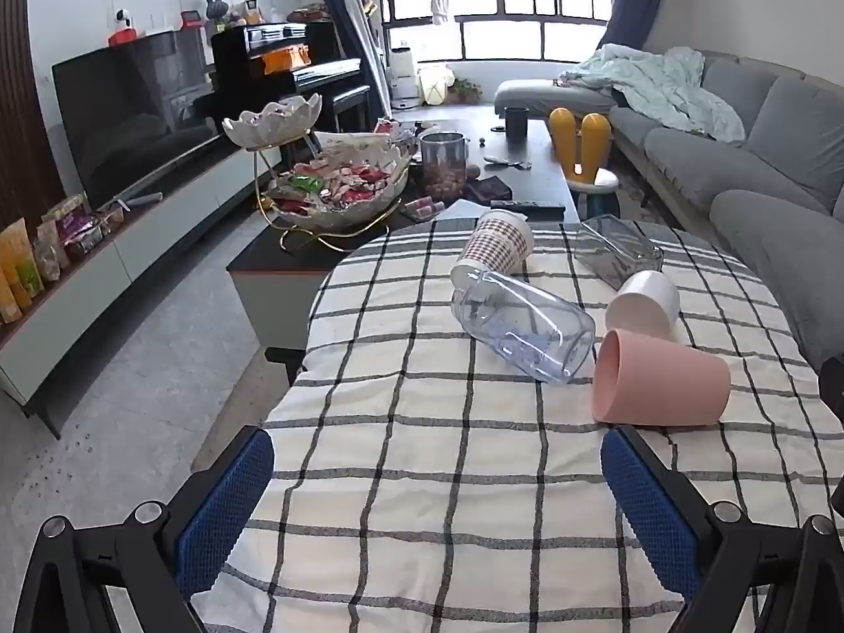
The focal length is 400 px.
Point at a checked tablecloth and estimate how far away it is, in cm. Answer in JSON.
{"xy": [442, 491], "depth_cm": 26.6}
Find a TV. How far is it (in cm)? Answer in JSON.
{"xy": [131, 116], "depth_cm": 131.1}
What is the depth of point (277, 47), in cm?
214.2
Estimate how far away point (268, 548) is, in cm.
23.0
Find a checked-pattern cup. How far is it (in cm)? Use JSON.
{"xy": [497, 249], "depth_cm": 41.5}
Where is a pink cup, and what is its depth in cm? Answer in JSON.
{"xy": [662, 378], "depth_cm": 25.6}
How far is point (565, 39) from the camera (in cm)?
360.5
